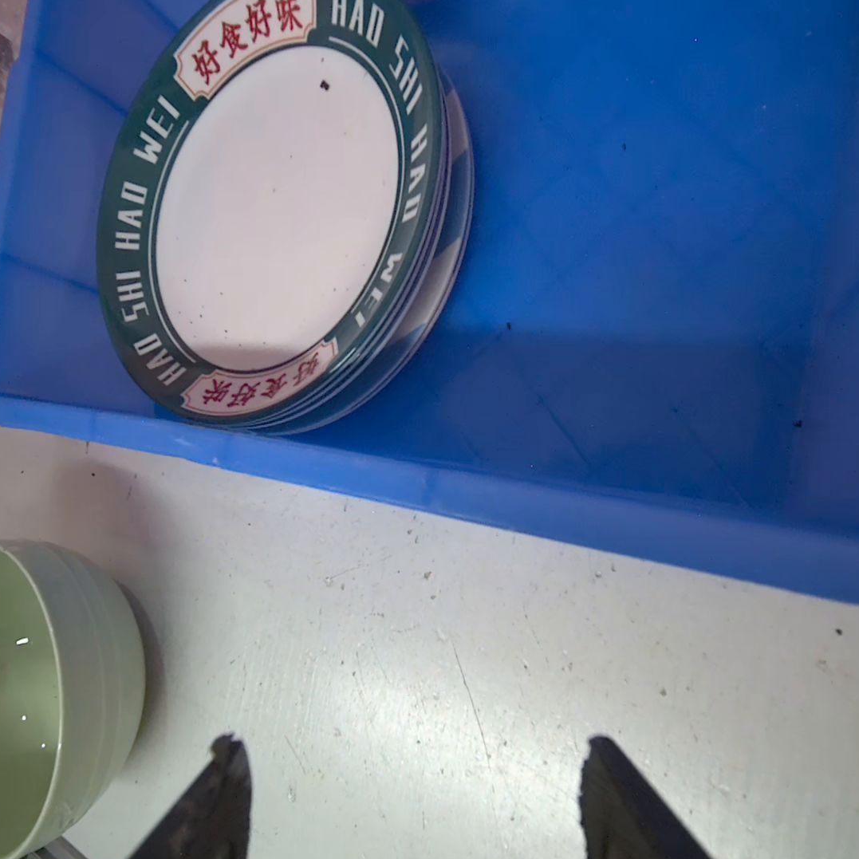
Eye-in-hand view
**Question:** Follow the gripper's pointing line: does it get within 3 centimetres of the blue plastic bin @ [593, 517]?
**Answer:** No.

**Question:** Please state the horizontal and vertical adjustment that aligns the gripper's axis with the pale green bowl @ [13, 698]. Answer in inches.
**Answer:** Shift 10.0 inches left and 7.6 inches down.

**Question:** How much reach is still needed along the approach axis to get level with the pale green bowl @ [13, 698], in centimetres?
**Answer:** Around 18.5 centimetres forward.

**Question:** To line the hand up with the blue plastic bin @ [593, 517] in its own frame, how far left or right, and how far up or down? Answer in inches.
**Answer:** It's 1.7 inches right and 0.8 inches up.

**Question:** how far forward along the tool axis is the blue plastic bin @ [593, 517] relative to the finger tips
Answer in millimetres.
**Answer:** 42 millimetres from the fingertips.

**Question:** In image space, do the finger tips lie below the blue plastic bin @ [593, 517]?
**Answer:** Yes.

